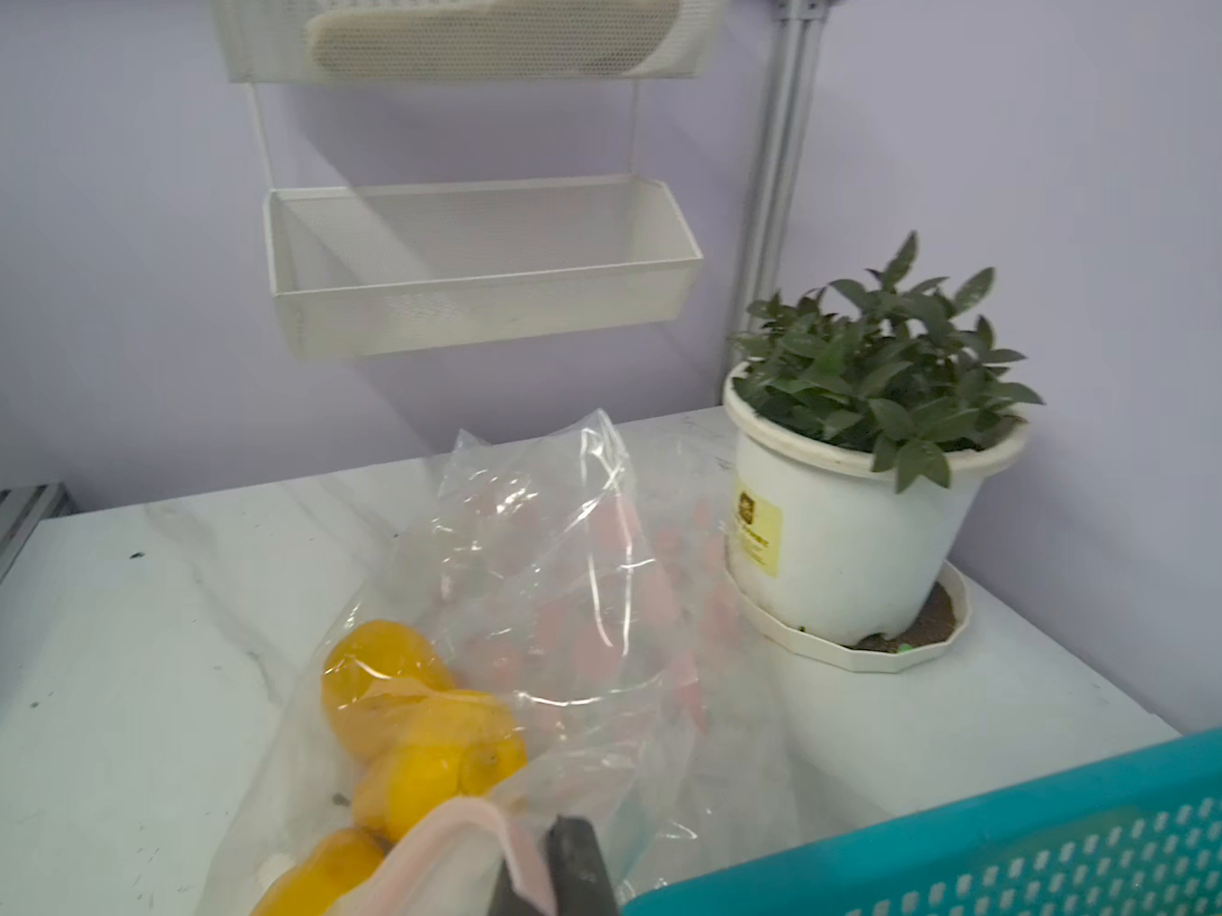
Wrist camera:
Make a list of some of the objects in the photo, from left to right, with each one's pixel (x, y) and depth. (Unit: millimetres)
white hanging basket: [365, 271], 543 mm
yellow fruit: [371, 678], 310 mm
white plant saucer: [796, 641], 395 mm
white plant pot: [826, 544], 359 mm
green potted plant: [870, 422], 309 mm

